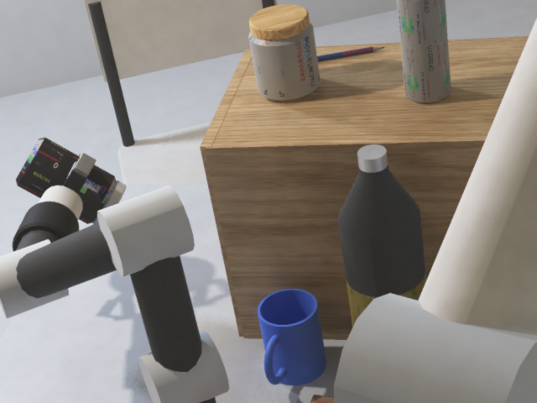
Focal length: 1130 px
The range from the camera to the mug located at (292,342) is 1.3m.
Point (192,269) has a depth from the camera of 1.6m.
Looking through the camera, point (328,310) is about 1.4m away.
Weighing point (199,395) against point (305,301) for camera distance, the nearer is point (199,395).
